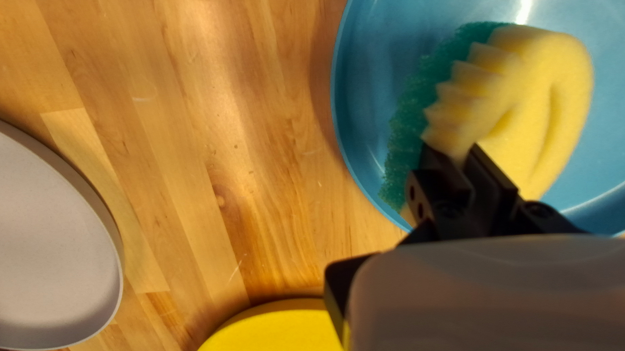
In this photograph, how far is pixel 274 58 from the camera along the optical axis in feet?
0.71

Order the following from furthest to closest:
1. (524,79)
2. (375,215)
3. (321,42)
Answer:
(375,215) → (321,42) → (524,79)

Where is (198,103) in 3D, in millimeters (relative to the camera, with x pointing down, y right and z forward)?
(-47, -76, 234)

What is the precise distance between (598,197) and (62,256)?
43.1 centimetres

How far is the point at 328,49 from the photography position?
214 mm

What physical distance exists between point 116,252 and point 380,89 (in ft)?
0.76

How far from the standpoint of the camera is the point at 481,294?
6.7 centimetres

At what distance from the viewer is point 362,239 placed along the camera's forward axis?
0.28 m

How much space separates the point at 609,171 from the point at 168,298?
37.1 cm

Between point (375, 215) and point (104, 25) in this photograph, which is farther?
point (375, 215)

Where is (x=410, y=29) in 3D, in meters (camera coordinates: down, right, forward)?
(-0.085, 0.060, 0.204)

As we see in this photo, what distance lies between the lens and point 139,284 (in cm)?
31.9

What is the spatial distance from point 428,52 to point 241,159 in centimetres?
14.4

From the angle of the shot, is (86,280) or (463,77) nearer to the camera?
(463,77)

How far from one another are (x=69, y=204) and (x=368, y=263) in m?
0.28

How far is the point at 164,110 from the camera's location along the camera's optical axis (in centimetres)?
23.8

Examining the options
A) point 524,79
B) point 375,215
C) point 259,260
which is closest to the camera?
point 524,79

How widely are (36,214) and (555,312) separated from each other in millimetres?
345

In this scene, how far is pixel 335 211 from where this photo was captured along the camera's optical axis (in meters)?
0.27

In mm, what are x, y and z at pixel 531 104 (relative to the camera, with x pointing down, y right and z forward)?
(-29, 93, 145)

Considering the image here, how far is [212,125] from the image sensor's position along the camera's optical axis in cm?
24.1

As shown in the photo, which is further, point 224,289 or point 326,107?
point 224,289

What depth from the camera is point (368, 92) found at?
0.22m
